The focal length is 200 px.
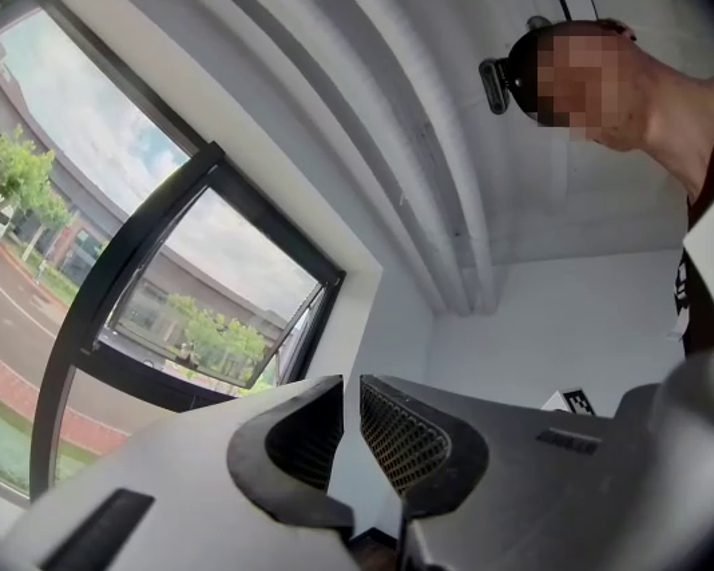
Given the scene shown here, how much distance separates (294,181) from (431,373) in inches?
63.34

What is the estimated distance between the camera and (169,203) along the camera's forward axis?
1.602ft

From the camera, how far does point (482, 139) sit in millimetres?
1398

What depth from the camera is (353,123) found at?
0.648 meters

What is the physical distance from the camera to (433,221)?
90.3cm

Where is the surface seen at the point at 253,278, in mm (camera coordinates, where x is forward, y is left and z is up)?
(905, 499, 31)

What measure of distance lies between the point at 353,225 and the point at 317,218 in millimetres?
159

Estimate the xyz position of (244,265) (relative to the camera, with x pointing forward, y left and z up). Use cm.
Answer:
(86.5, 52.8, 9.2)

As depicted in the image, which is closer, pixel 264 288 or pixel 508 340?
pixel 264 288

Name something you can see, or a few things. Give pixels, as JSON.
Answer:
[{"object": "window", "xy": [211, 298]}]

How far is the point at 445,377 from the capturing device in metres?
1.434

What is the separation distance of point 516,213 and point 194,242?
2.780m

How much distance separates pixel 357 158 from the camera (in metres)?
0.763

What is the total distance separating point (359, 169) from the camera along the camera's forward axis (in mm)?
807

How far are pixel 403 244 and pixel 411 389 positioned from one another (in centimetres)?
111.9

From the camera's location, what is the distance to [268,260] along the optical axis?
953mm

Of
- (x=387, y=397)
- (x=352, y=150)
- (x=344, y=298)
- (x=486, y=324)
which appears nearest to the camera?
(x=387, y=397)

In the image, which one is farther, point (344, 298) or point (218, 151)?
point (344, 298)
